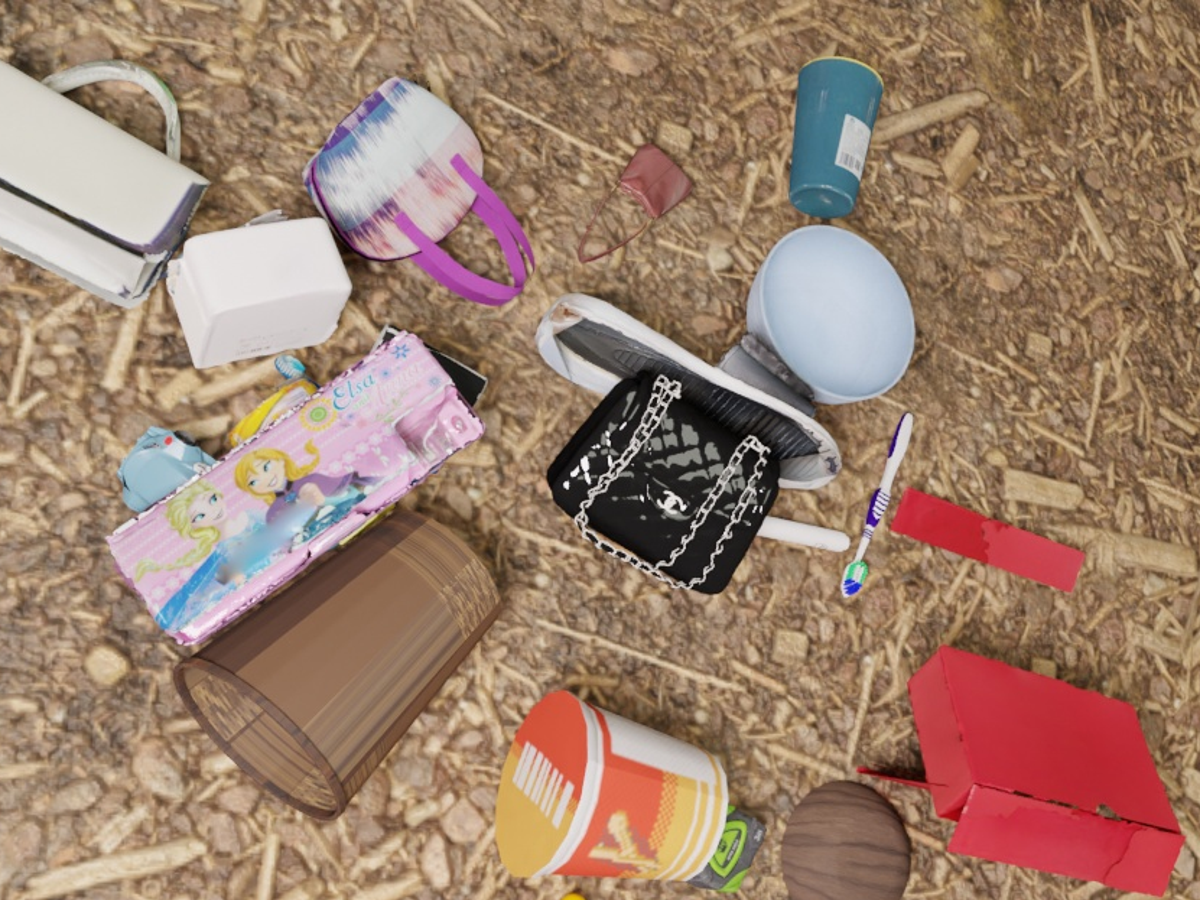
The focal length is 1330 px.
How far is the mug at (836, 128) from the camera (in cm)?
116.8
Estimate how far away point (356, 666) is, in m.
0.78
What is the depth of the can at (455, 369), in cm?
95.7
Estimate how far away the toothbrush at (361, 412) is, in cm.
93.2
